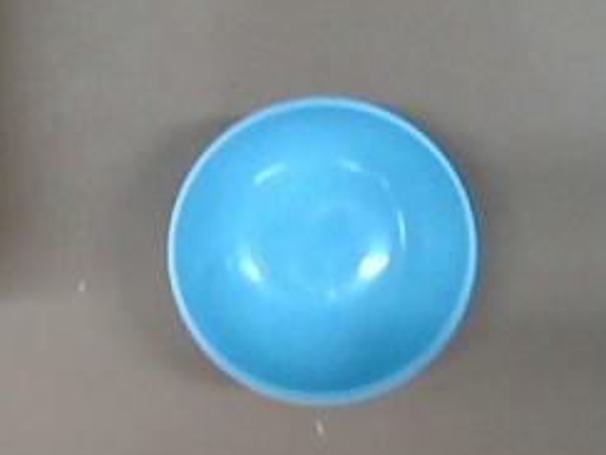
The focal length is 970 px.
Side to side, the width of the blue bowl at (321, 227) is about 13.8cm.
